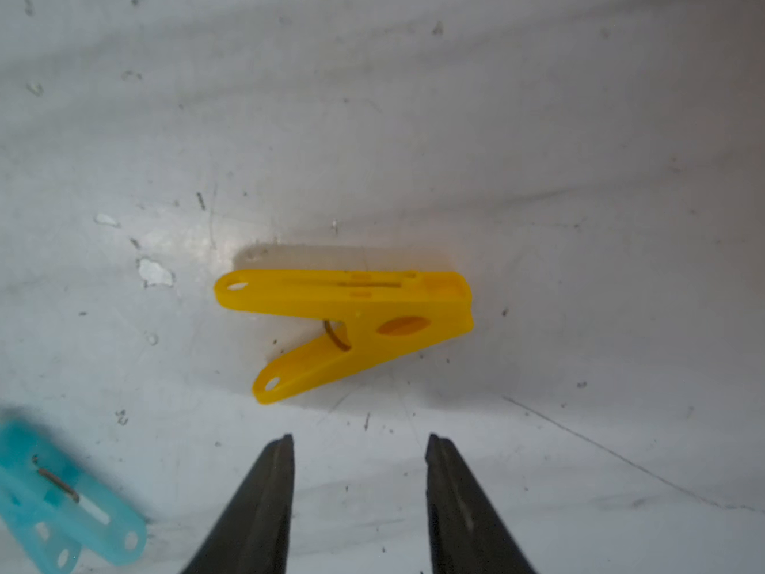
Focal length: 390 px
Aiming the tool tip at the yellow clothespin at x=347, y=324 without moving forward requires 0.4cm left and 3.3cm up.
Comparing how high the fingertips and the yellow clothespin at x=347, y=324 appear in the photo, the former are lower.
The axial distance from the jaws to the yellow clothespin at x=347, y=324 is 0.8cm.
